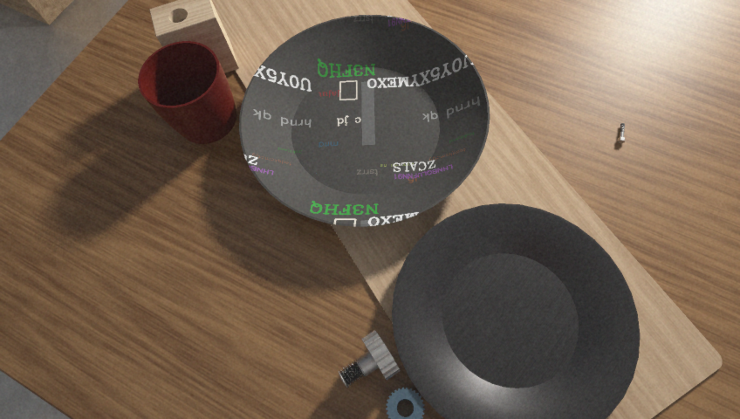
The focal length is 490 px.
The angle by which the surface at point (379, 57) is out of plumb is 58 degrees.
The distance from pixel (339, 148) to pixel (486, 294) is 20.2 cm.
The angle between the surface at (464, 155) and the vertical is 54 degrees.
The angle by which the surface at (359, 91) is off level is 0 degrees.
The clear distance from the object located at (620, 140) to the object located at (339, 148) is 13.3 cm.
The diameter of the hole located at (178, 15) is 1.9 cm.
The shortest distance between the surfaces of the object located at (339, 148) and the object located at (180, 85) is 1.3 cm.
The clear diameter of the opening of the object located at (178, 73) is 7.3 cm.
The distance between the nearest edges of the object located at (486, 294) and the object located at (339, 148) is 1.9 cm.
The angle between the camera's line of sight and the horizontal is 66 degrees.
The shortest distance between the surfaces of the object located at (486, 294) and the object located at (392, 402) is 0.3 cm.
